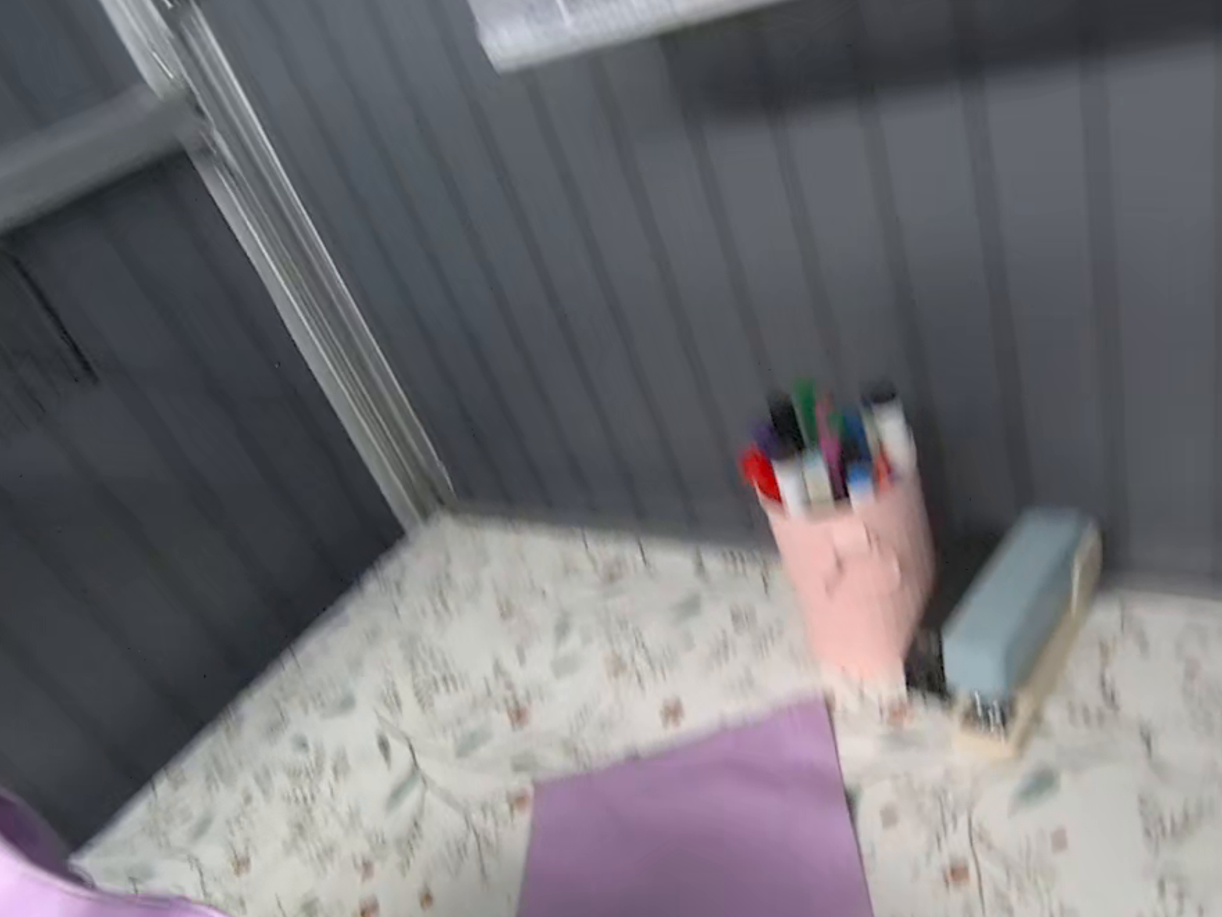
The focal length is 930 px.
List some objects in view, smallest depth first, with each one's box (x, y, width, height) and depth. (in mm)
- marker pen: [766, 398, 48, 118]; 508 mm
- pink pen cup: [761, 476, 174, 207]; 519 mm

